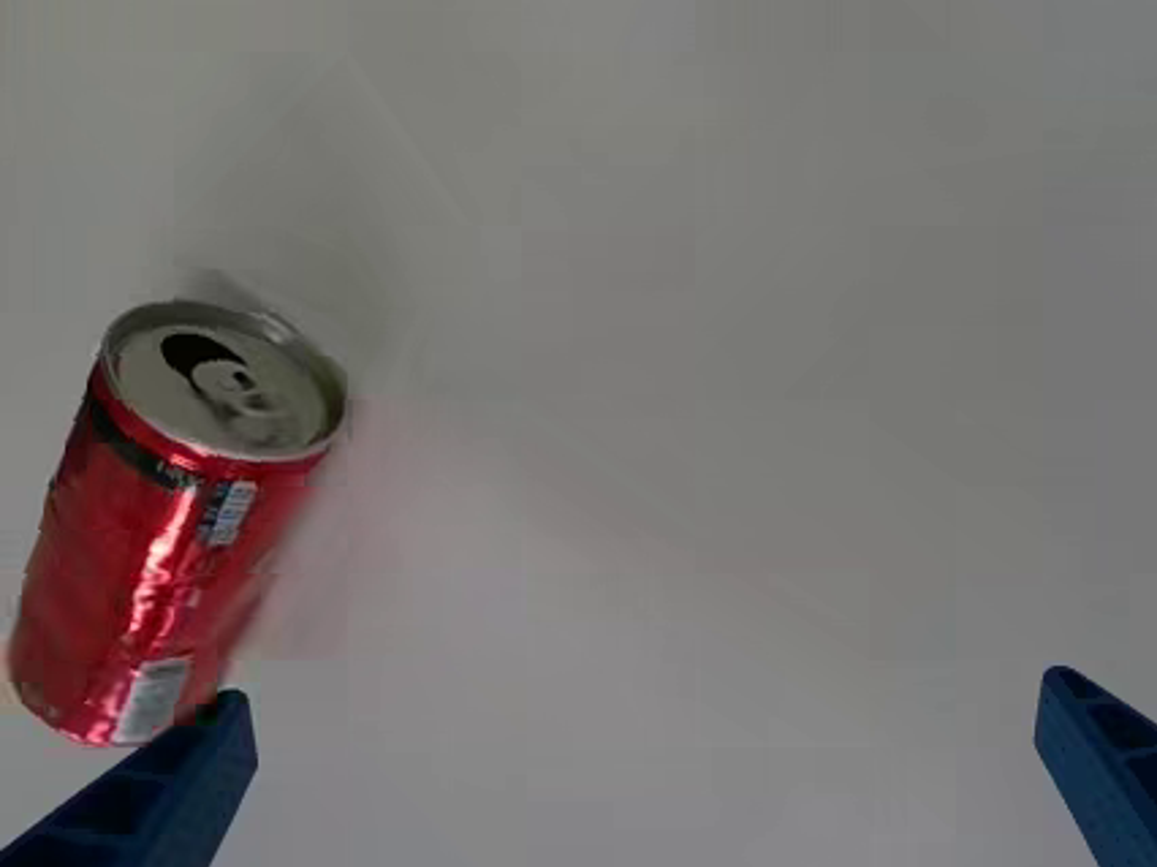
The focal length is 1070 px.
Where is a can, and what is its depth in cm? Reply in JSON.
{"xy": [172, 520], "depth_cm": 21.9}
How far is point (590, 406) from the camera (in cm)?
22.6
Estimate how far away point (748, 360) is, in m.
0.209
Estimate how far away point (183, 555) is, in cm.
22.5
